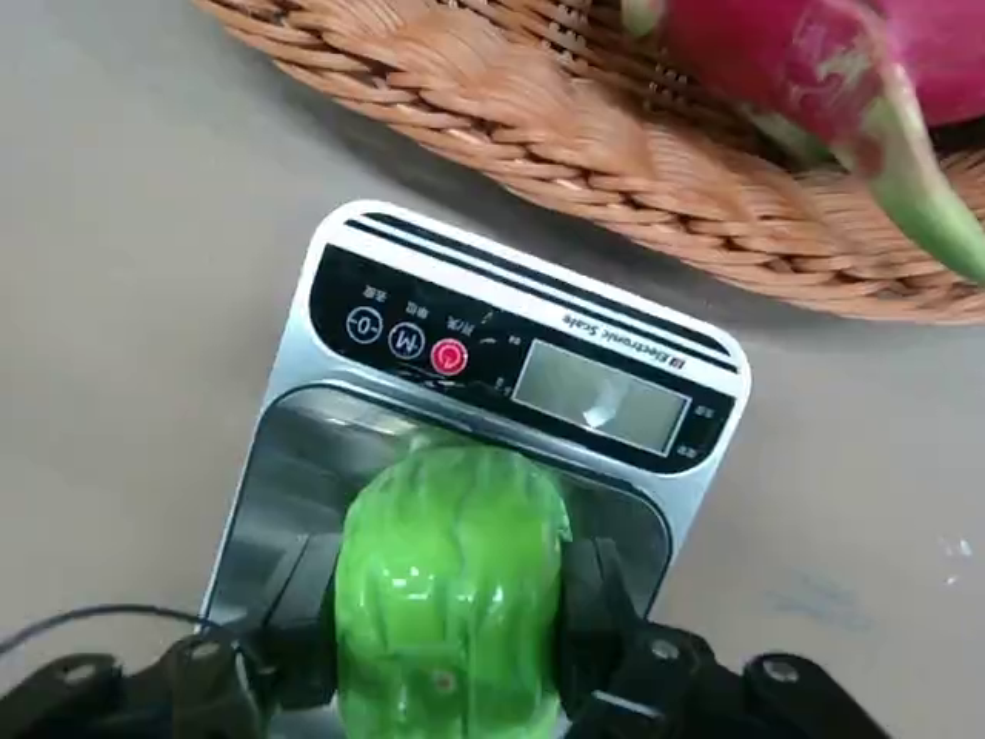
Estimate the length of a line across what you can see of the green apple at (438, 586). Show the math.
Real size ≈ 4.4 cm
Opposite edges: (334, 586), (560, 586)
Apparent size = 560 - 334 = 226 px
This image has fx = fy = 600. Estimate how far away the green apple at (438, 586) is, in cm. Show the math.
Distance = focal length · real size / apparent size = 600 · 4.4 / 226 = 11.7 cm
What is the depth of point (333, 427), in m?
0.190
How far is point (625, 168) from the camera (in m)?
0.140
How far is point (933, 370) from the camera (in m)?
0.207
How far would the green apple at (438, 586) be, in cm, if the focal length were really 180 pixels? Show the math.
Distance = focal length · real size / apparent size = 180 · 4.4 / 226 = 3.5 cm
